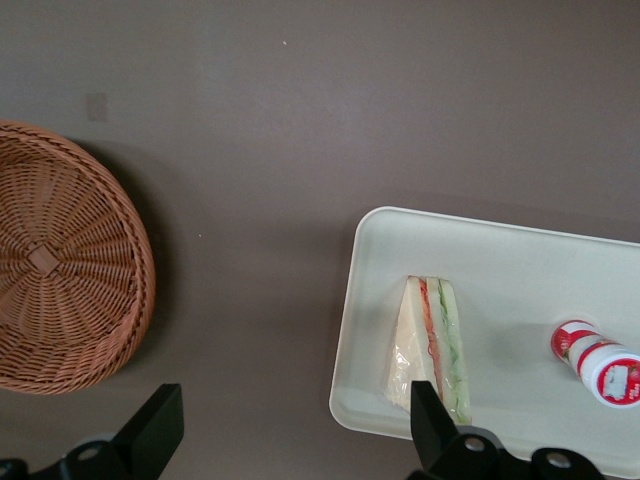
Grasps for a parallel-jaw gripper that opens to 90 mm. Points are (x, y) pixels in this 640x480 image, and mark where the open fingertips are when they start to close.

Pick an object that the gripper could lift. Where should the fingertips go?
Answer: [[327, 348], [353, 349]]

